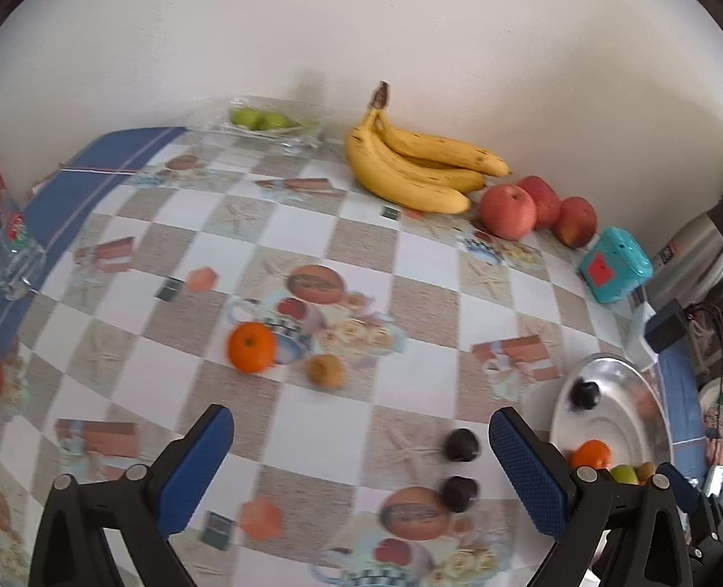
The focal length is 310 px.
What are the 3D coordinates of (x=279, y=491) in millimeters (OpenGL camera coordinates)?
(-54, -127, -165)

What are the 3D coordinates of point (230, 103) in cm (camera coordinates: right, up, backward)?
(-20.2, 30.2, -38.6)

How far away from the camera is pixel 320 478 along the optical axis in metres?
0.175

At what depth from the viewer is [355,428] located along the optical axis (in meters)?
0.200

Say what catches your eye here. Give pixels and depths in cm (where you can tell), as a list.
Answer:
- small brown fruit (325, 371): 20.2 cm
- clear bag (263, 122)
- bowl (604, 415): 23.4 cm
- teal box (614, 265): 29.8 cm
- glass mug (3, 250)

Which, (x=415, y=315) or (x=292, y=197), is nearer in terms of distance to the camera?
(x=415, y=315)

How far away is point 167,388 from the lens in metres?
0.189

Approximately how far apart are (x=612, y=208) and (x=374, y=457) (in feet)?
1.880

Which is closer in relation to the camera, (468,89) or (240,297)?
(240,297)

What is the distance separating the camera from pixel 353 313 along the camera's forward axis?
0.839 ft

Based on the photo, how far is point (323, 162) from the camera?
0.396 m

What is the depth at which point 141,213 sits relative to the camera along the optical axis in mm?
281

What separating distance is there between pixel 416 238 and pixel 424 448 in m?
0.210

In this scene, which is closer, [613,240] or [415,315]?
[415,315]

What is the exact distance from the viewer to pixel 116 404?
16.9cm

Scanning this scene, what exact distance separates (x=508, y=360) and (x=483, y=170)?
251 millimetres

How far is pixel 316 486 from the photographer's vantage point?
171mm

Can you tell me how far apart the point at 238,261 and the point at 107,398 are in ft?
0.557
